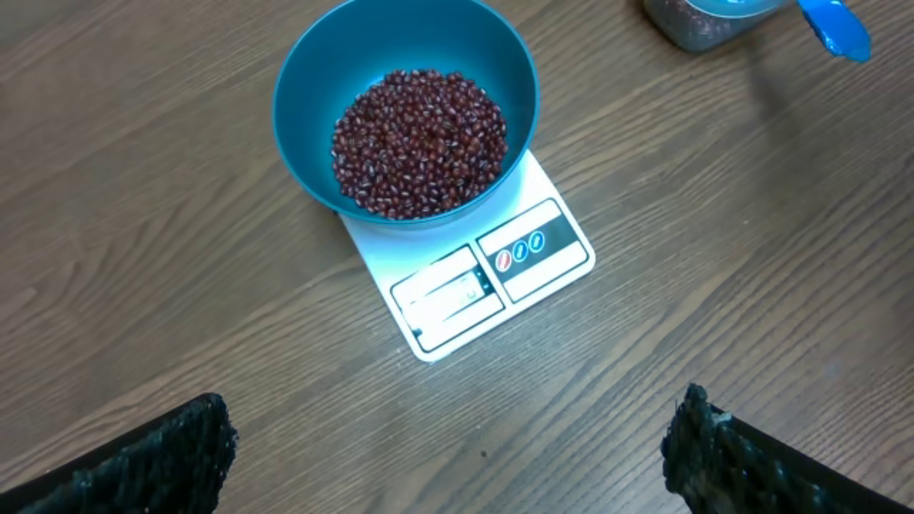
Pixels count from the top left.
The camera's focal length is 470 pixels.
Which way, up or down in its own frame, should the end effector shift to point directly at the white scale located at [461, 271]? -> Down
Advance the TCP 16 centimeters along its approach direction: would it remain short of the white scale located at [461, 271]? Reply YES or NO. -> YES
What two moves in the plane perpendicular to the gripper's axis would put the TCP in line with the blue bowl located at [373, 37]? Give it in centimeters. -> Left: 6.2 centimeters, up: 6.9 centimeters
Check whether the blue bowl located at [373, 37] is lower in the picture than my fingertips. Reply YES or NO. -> NO
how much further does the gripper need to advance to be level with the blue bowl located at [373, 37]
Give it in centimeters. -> 29.7 centimeters
